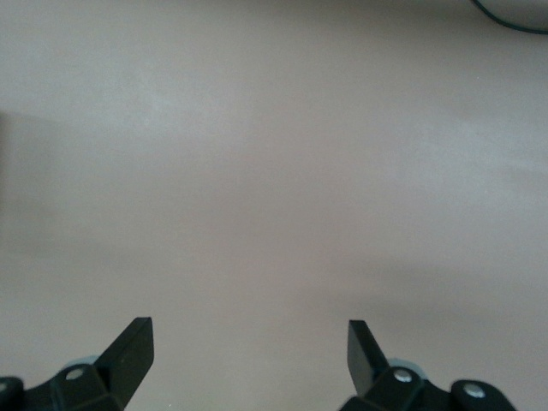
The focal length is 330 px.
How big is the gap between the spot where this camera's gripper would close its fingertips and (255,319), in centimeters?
46.0

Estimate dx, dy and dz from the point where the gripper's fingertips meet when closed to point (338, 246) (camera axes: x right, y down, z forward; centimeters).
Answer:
(12.0, 0.9, 41.8)

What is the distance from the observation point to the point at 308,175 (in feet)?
1.873

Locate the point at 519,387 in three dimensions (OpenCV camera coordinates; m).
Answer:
(0.443, 0.329, 0.599)

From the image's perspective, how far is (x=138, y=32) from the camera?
0.553 meters

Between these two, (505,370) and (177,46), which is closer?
(177,46)

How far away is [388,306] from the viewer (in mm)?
591

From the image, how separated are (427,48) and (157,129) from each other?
47.3 cm

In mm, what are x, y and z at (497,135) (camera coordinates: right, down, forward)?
(373, -120, 555)

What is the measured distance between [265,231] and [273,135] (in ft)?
0.545

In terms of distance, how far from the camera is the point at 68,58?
56.1cm

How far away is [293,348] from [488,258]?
0.382 metres

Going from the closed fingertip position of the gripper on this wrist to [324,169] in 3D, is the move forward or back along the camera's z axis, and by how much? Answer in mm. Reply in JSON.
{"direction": "forward", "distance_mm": 405}

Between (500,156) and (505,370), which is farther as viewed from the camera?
(505,370)

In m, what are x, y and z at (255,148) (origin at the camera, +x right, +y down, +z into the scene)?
(-0.035, -0.100, 0.568)

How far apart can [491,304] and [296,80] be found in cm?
52.0

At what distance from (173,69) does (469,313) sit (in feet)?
2.203

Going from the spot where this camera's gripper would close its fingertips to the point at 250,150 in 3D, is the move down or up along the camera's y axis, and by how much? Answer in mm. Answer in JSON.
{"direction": "up", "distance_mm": 157}

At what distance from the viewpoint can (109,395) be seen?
8.9cm

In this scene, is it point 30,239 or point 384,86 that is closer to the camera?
point 384,86

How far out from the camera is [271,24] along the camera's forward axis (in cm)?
54.6

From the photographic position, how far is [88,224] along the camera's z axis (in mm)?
590

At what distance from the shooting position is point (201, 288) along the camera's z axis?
1.956ft

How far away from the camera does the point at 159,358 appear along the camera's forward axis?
61.3cm

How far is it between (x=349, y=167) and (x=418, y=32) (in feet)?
0.810
